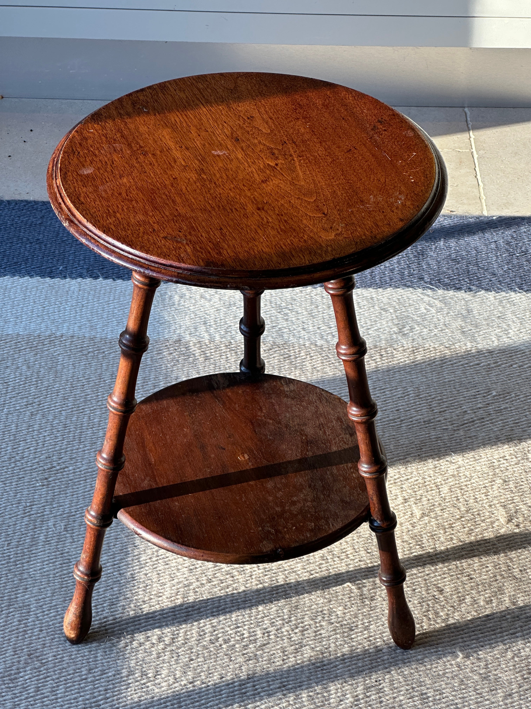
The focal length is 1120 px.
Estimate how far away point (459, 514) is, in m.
1.594
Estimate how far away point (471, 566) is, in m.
1.527
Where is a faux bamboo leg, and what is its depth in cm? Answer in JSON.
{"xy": [111, 456], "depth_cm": 128.2}
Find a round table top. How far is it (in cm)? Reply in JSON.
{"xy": [246, 181], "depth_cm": 120.0}
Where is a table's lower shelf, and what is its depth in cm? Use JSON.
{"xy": [241, 469], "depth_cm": 143.9}
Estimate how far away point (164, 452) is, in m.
1.452
